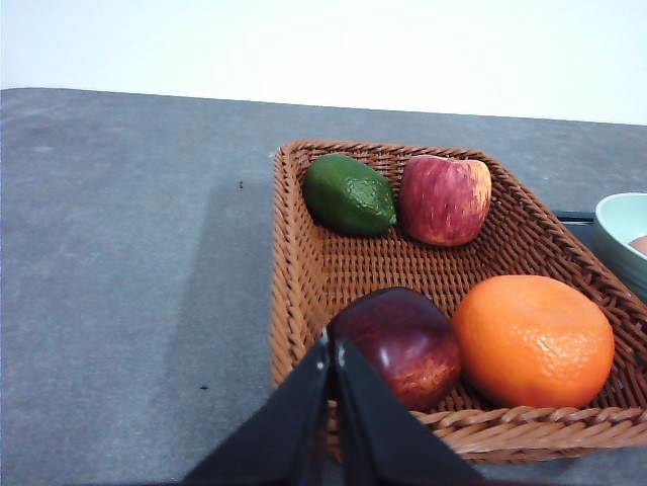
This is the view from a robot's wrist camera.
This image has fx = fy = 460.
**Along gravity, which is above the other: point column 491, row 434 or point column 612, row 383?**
Point column 491, row 434

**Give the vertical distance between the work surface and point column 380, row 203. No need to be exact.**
0.05 m

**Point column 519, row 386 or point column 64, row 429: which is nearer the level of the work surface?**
Point column 64, row 429

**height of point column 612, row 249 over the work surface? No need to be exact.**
0.05 m

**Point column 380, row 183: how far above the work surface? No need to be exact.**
0.06 m

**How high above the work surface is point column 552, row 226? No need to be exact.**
0.06 m

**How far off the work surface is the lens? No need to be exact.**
0.21 m

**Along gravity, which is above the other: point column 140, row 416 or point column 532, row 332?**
Point column 532, row 332

